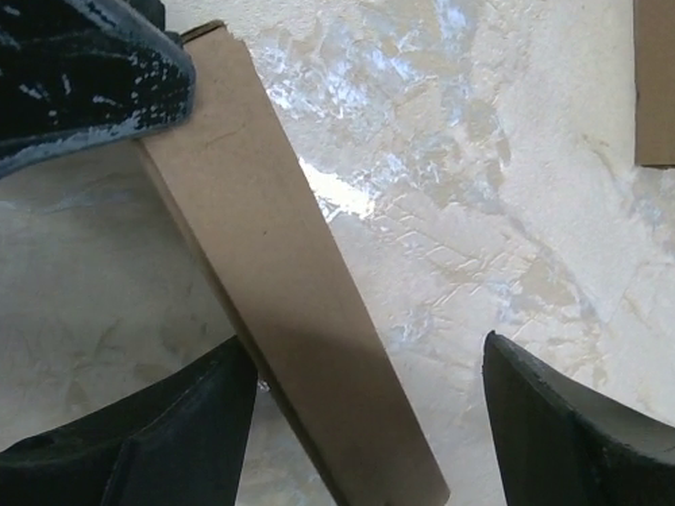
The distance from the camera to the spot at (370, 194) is 21 cm.
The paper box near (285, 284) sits 11 cm from the camera.
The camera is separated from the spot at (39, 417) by 17 cm.
